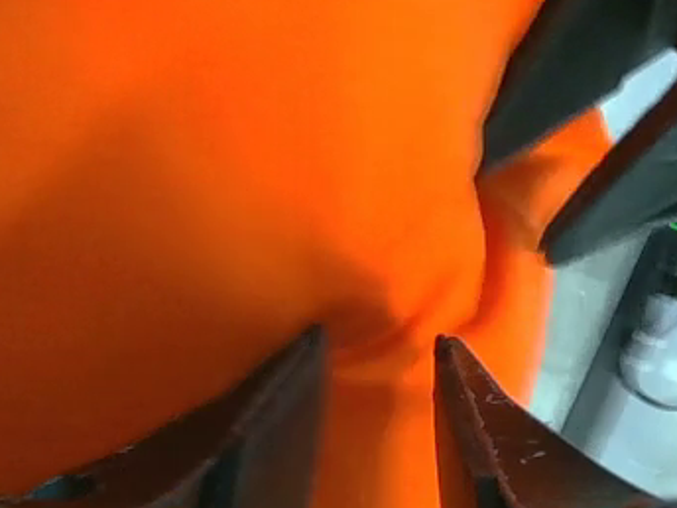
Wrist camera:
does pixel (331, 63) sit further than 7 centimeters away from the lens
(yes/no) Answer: yes
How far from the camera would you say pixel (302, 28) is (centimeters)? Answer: 11.8 centimeters
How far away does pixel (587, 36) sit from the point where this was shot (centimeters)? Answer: 18.9 centimeters
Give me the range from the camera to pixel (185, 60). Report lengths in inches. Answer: 4.2 inches
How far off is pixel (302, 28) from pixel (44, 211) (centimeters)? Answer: 4.7 centimeters
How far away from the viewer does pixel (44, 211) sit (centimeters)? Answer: 9.8 centimeters
